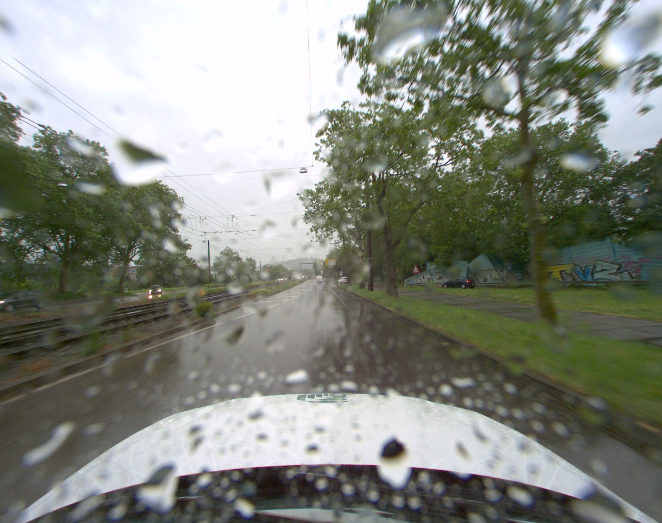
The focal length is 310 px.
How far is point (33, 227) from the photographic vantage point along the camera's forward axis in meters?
33.7

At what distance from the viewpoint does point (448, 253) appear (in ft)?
144

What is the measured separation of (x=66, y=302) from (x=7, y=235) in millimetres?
12647

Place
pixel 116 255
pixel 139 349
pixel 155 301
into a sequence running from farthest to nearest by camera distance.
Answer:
pixel 116 255
pixel 155 301
pixel 139 349

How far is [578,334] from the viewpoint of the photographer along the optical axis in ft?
23.2

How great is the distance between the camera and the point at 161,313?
47.6 ft

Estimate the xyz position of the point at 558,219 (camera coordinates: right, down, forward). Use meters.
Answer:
(23.31, -4.13, 33.20)

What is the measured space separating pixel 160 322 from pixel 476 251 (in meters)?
45.9

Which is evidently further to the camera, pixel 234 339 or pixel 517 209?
pixel 517 209

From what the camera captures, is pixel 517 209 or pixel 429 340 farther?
pixel 517 209

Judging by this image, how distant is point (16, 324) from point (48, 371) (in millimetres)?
10441

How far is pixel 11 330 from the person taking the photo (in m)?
10.3

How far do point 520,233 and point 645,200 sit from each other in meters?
9.37

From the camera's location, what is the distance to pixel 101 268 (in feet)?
128

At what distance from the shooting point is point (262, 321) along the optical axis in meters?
10.6

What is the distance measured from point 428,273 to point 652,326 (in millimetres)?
40478

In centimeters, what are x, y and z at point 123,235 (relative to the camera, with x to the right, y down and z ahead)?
(-2199, -269, 3196)

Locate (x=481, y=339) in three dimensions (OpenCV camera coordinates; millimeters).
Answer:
(2988, 1538, 6248)

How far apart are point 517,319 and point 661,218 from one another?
1107 inches

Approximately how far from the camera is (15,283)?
1353 inches

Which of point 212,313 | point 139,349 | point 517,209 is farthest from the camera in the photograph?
point 517,209

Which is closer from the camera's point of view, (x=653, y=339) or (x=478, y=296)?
(x=653, y=339)

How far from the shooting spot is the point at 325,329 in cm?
890
